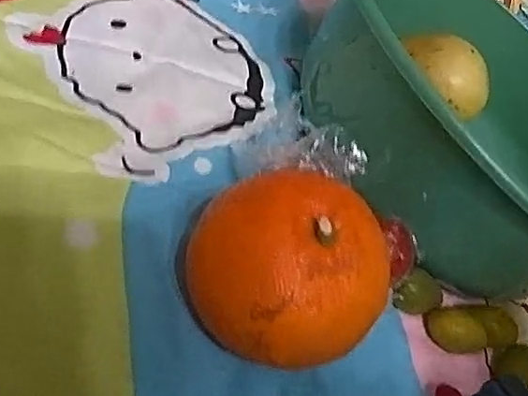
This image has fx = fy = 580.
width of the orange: 6.2 centimeters.
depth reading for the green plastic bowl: 18.5 centimeters.
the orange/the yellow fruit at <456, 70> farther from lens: The yellow fruit.
